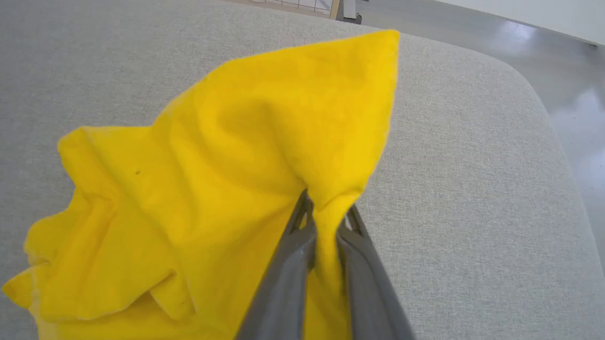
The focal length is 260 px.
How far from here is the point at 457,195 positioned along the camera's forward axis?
0.236 meters

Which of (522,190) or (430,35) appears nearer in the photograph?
(522,190)

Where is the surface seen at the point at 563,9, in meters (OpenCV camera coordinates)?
(0.908, -0.562, 0.830)

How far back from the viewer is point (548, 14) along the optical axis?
33.56 inches

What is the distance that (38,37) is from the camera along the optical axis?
0.261 metres

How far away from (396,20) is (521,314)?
3.271 feet

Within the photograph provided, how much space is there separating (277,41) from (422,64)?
0.577 feet

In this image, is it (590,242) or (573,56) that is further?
(573,56)

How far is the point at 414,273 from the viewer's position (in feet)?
0.656

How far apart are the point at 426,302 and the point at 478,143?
0.174m

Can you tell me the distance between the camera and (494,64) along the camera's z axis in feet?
1.129

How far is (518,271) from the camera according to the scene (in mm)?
216

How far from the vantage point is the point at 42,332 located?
14.2 cm

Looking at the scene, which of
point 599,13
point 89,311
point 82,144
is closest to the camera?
point 89,311

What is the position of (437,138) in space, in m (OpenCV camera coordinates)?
(0.137, -0.031, 0.259)

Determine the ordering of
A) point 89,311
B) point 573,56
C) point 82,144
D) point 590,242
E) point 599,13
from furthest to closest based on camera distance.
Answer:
1. point 573,56
2. point 599,13
3. point 590,242
4. point 82,144
5. point 89,311

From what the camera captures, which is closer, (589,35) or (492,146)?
(492,146)

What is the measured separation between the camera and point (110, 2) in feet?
0.983

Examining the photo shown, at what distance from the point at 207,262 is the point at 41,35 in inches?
12.57

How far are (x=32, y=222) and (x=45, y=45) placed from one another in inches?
7.19

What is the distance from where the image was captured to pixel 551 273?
0.220 metres

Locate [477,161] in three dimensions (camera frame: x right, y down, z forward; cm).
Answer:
(17.7, -0.8, 25.7)

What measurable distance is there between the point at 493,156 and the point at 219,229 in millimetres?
284
